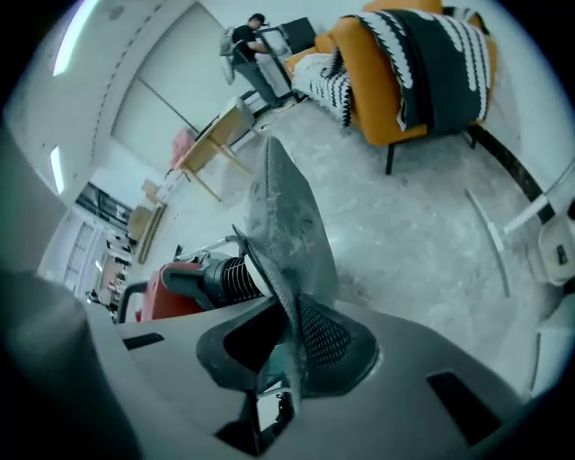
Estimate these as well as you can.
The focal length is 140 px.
[INFO] black ribbed tube position in the image: (235, 278)
[INFO] sensor-to-spot at pixel (243, 156) distance: 1.351 m.
[INFO] viewer distance to the spot at pixel (373, 179): 0.503 m.
